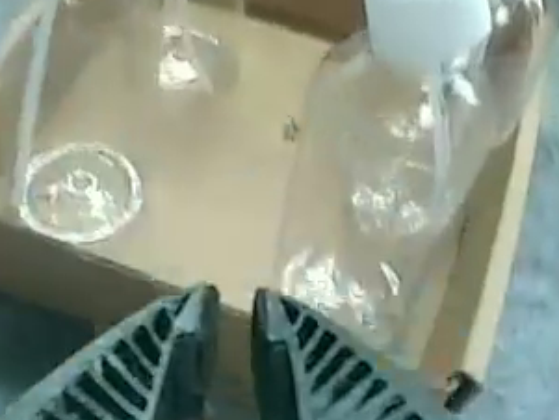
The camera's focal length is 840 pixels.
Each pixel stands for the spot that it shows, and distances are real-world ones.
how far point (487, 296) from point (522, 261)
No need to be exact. 67mm.
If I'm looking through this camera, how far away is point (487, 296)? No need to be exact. 200mm.
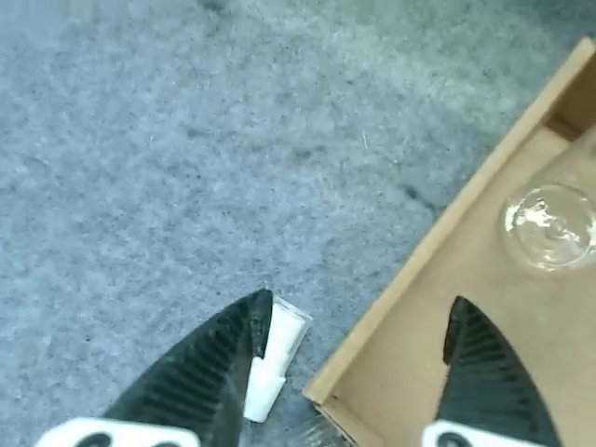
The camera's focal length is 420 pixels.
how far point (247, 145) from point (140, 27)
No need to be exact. 86mm.
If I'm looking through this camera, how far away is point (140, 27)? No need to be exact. 209mm.
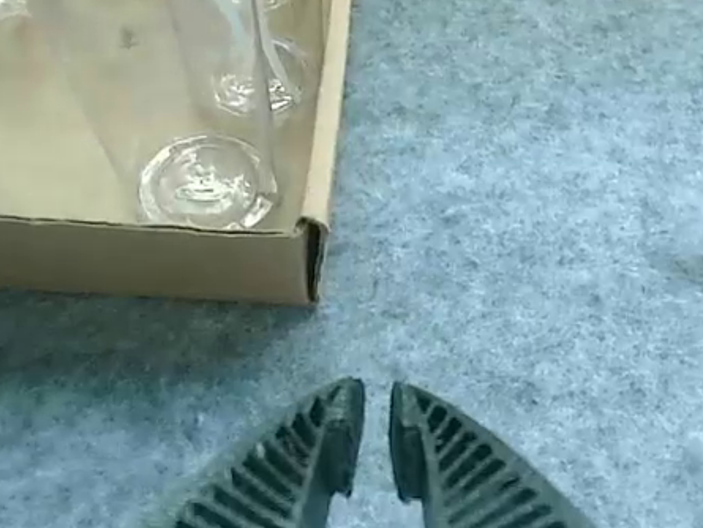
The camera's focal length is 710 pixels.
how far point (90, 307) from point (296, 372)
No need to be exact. 55mm.
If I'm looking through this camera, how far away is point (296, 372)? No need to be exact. 183mm.
